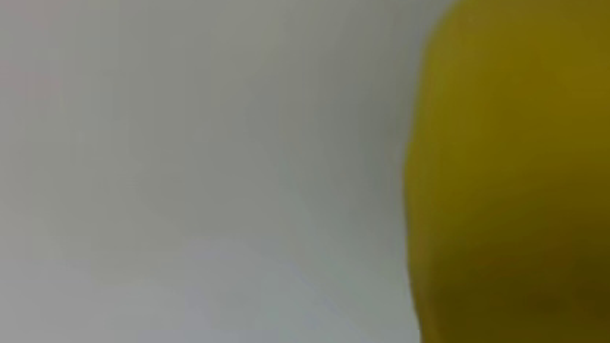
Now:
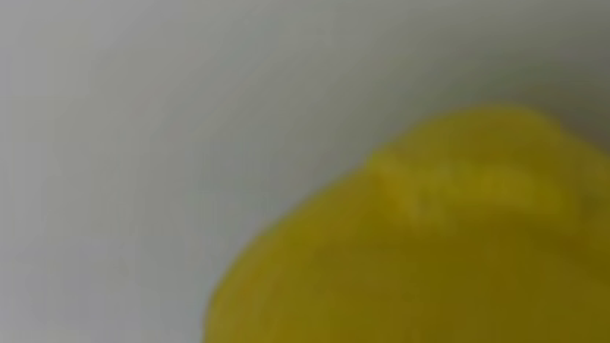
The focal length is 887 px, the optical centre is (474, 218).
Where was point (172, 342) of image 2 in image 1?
[323, 209]
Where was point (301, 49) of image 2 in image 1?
out of view
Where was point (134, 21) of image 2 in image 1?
out of view
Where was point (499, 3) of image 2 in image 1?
out of view
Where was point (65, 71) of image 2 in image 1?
out of view
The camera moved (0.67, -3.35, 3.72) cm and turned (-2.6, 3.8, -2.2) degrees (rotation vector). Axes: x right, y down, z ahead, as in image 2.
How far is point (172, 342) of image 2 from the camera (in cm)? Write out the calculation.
Same point in image 1: (323, 209)
Lens distortion: small
Without the rotation = (323, 209) rotated by (2.6, -3.8, 2.2) degrees = (263, 161)
Parallax in y = 161 - 342 = -181 px
Pixels from centre = 161 - 218 = -57 px
Depth = (focal length * move down - pixels from centre * move ahead) / parallax = (887 * (-3.35) - (-57) * 3.72) / (-181) = (-2971.45 - (-212.04)) / (-181) = -2759.41 / (-181) = 15.2 cm
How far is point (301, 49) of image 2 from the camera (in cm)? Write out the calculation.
Same point in image 1: out of view, so can't triangulate
Depth by eye: about 13.0 cm
